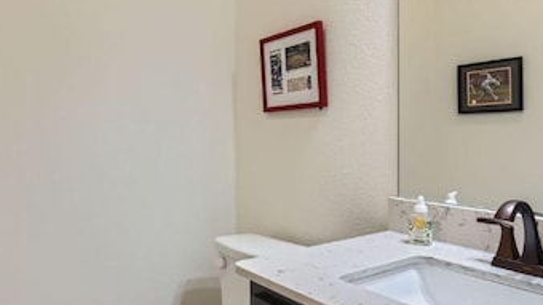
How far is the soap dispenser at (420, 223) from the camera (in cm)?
106.7
